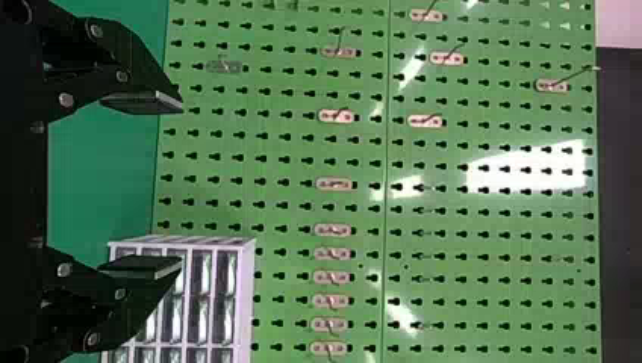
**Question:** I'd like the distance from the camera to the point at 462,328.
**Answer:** 0.713 m

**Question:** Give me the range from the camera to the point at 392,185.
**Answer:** 0.742 m

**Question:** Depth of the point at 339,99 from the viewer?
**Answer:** 0.723 m

